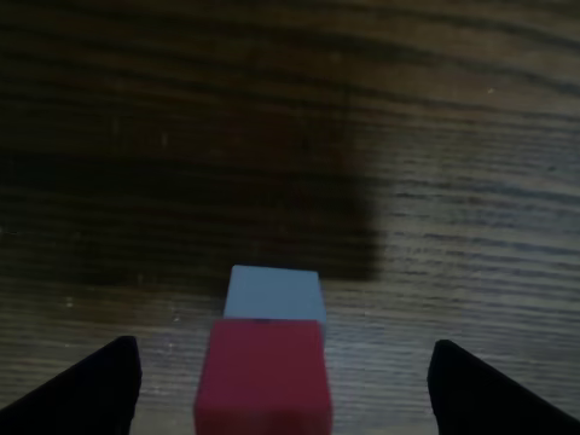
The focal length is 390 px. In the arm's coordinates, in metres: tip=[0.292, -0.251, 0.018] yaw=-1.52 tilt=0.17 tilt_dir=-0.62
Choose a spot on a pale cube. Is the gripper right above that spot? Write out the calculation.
Pale cube: at (277, 294)
Spot straight below the gripper: (276, 301)
Offset right in the picture ≈ 0.000 m
Offset up in the picture ≈ 0.010 m
Picture right, in the arm's axes = (cos(yaw), sin(yaw)) = (cos(-1.52), sin(-1.52)) = (0.051, -0.999)
Picture up, in the arm's axes = (-sin(yaw), cos(yaw)) = (0.999, 0.051)
Move = offset right * picture right + offset up * picture up = 0.000 * (0.051, -0.999) + 0.010 * (0.999, 0.051) = (0.010, 0.001) m
Target = tip + move = (0.292, -0.251) + (0.010, 0.001) = (0.302, -0.250) m
Length of the move = sqrt(0.010^2 + 0.001^2) = 0.010 m
Lined up (within 0.02 m)? 0.010 < 0.02, so yes
